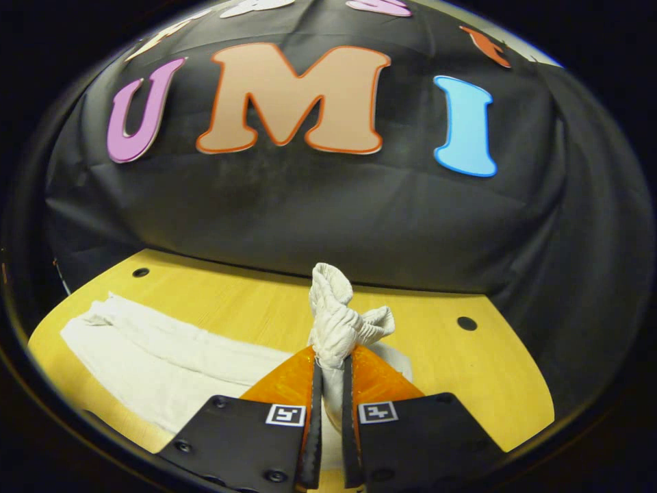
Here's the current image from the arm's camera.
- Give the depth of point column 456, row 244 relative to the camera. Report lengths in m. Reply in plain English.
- The camera is separated from point column 456, row 244 by 0.339 metres.
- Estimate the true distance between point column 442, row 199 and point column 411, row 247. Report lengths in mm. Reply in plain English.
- The vector from point column 442, row 199 to point column 411, row 247 has a length of 101 millimetres.
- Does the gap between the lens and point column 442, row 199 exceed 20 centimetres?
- yes
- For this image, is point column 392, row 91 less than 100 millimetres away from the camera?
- no
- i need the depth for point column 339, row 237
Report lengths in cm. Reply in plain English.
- The z-distance from the camera to point column 339, row 237 is 32.5 centimetres.
